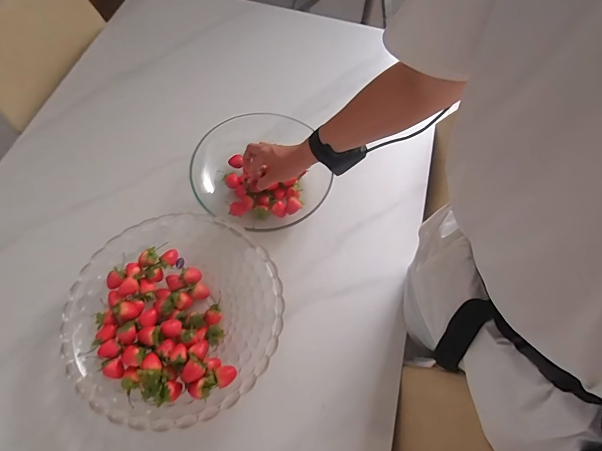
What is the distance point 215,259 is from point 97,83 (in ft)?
1.993

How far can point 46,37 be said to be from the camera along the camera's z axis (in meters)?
0.931

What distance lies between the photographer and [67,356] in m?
0.582

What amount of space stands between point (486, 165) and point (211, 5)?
111.6 centimetres

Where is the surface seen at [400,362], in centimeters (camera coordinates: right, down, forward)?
(17.6, 24.1, 66.3)

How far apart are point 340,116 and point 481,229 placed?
33.3 centimetres

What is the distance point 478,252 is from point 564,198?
0.320 ft

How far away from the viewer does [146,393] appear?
1.876 ft

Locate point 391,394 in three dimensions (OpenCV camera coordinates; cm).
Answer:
(15.2, 28.5, 63.6)

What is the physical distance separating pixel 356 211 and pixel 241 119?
0.328m

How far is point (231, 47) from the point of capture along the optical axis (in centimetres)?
105.3

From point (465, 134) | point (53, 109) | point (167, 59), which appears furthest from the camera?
point (167, 59)

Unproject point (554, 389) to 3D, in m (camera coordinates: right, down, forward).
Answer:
(0.242, 0.156, 0.359)

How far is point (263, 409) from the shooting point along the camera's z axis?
0.629 metres

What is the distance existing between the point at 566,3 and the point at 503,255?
0.177 meters

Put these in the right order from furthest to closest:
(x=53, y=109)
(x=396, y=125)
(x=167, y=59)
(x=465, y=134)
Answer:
(x=167, y=59)
(x=53, y=109)
(x=396, y=125)
(x=465, y=134)

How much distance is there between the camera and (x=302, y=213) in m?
0.773

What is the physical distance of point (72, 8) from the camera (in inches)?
38.37

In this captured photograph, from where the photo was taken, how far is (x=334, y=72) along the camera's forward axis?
1.034 metres

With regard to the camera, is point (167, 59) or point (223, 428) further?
point (167, 59)

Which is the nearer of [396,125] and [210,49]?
[396,125]

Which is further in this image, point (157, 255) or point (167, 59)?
point (167, 59)

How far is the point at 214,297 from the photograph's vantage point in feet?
2.292
